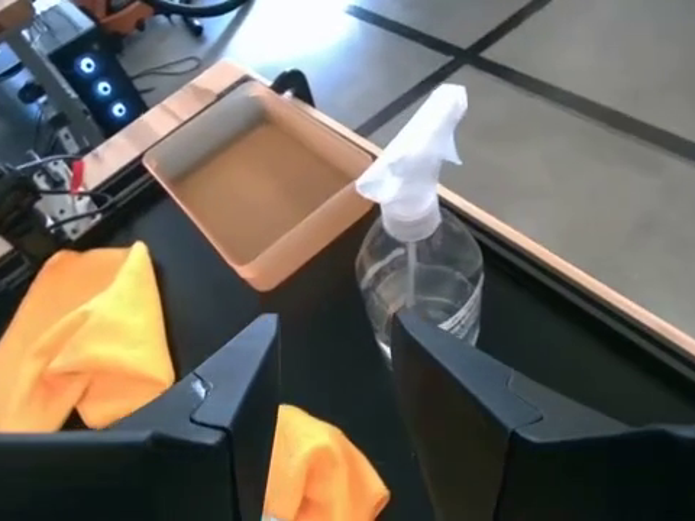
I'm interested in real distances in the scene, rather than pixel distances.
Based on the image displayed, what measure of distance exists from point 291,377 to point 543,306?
24.4cm

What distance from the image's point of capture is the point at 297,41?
7.729 ft

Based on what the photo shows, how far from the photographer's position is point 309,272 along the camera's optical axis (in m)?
0.52

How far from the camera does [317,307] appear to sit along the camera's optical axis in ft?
1.61

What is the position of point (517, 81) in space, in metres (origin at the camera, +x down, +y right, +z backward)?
(-0.684, 0.646, -1.858)

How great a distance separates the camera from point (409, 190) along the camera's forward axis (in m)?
0.25

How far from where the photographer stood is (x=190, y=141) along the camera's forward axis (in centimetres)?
62.4

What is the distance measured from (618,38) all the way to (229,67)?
174.1cm

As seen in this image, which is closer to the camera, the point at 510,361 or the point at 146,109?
the point at 510,361

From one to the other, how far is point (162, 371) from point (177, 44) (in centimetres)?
265.4

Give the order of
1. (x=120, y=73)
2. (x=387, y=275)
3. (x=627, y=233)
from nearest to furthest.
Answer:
(x=387, y=275) → (x=627, y=233) → (x=120, y=73)

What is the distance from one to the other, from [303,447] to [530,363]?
0.21 meters

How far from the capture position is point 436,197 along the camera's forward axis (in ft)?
0.87

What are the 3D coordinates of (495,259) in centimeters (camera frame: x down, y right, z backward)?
(-0.1, 14.5, -48.2)

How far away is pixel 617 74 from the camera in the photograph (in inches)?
70.03

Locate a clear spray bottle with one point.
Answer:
(423, 261)

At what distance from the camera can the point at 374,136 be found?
1853 millimetres

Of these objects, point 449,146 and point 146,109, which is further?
point 146,109
